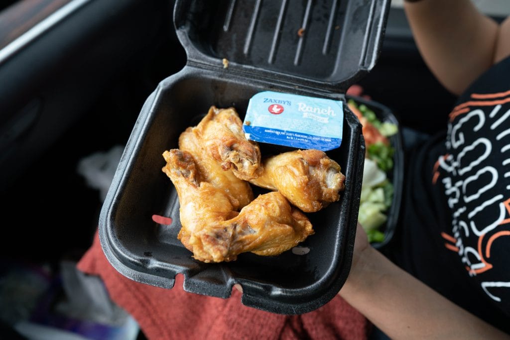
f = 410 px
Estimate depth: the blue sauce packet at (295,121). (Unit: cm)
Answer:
around 30.0 cm
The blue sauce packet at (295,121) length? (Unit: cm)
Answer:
around 7.2 cm
